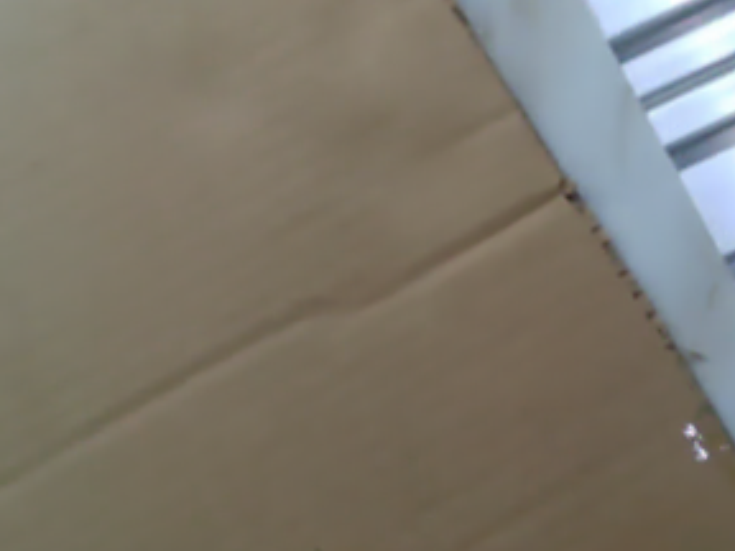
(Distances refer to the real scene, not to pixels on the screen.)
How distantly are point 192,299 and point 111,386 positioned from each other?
35 mm

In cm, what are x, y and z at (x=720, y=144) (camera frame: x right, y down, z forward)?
(11.2, -4.2, 35.9)

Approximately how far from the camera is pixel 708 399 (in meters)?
0.339

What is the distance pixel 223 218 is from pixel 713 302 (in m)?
0.154

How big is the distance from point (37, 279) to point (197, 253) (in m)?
0.049

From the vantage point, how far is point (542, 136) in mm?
363

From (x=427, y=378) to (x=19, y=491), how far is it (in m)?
0.125

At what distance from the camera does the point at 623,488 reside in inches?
13.08

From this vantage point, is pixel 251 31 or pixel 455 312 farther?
pixel 251 31

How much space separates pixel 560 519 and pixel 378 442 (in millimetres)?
59

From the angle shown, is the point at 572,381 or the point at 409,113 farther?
the point at 409,113

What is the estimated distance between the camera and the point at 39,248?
372mm

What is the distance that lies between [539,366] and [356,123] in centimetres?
9.5

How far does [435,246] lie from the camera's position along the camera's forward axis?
13.99 inches

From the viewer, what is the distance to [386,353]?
35.1cm

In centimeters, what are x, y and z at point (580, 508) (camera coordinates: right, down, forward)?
(6.2, 6.9, 33.3)

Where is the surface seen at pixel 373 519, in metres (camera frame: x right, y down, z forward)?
(0.002, 0.072, 0.341)

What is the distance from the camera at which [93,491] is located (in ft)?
1.166

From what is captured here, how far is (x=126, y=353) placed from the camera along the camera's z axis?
1.188ft

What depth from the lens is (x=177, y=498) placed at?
0.351m
